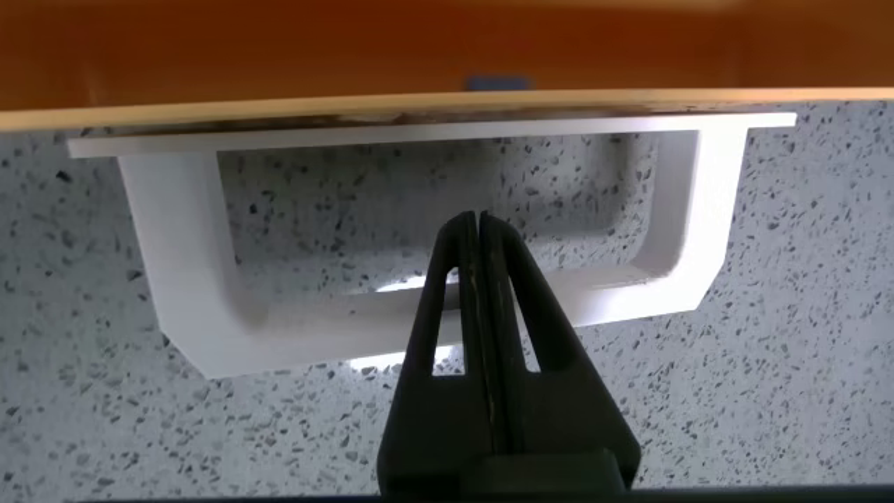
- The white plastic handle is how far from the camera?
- 3.9 in or so.
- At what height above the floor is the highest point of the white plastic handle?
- It reaches 1.8 in.
